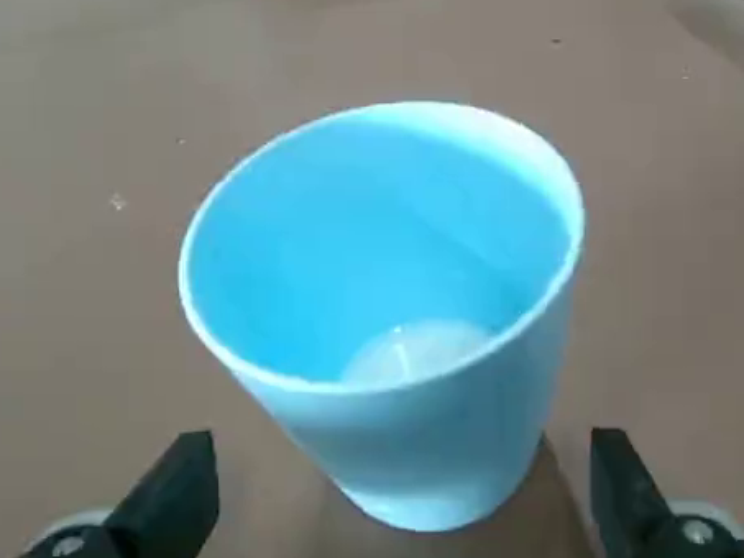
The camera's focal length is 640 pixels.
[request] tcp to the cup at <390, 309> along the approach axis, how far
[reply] 0.028m
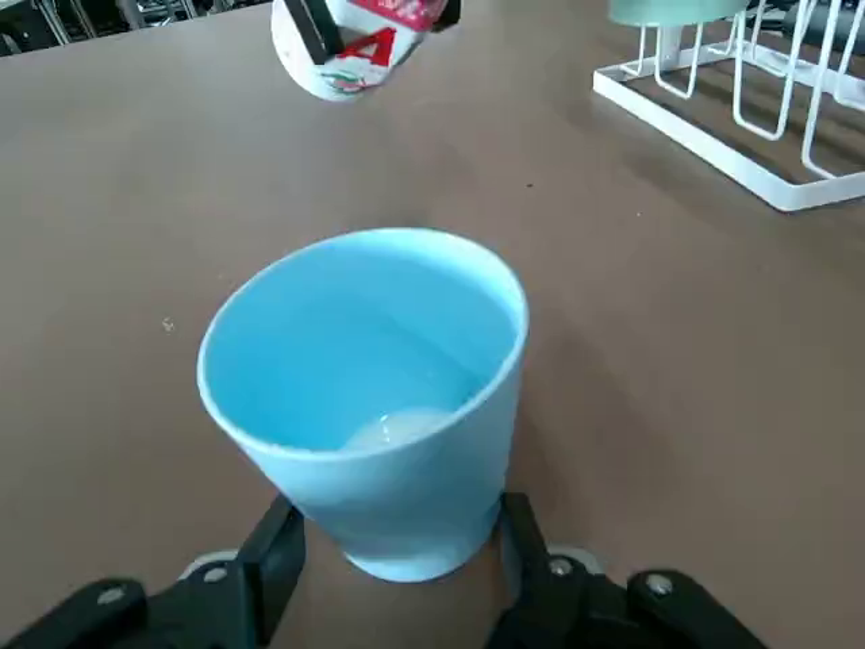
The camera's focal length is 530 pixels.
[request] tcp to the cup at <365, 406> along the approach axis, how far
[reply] 0.019m
